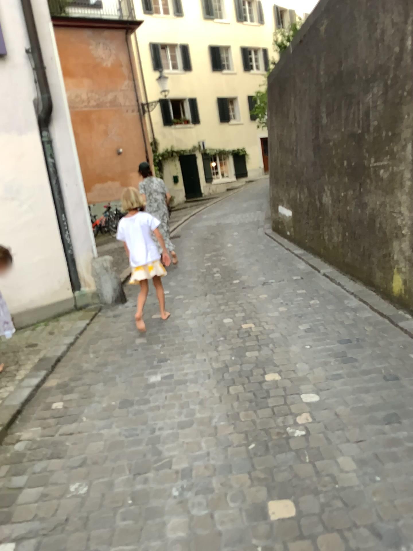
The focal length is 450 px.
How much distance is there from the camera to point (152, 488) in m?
2.06

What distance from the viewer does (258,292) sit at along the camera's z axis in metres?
4.77

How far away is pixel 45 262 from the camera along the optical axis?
468cm

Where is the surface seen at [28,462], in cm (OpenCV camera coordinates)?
(-93, 98, 235)

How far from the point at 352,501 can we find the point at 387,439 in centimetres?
46

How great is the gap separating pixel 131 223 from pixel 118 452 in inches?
90.3

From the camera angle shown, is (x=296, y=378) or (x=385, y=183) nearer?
(x=296, y=378)

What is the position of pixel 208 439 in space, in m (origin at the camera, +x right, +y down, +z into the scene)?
(0.01, 0.87, 2.37)

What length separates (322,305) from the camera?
4184 mm

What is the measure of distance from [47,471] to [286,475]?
1180 mm

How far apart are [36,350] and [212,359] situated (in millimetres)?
1554

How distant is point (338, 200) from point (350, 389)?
9.26ft

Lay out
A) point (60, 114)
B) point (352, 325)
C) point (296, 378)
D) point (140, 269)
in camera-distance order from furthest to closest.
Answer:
point (60, 114), point (140, 269), point (352, 325), point (296, 378)

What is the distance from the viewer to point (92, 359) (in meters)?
3.54

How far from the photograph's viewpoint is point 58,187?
485cm

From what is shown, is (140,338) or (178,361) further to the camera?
(140,338)

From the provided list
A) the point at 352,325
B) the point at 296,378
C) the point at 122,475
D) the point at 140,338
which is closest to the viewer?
the point at 122,475

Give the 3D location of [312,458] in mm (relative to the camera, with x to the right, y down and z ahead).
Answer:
(492, 868, 2125)

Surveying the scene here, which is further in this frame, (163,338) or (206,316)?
(206,316)

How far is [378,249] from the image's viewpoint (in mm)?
4074

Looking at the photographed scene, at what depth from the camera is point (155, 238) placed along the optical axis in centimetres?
419

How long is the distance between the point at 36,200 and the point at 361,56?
11.3ft

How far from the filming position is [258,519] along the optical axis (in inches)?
71.6
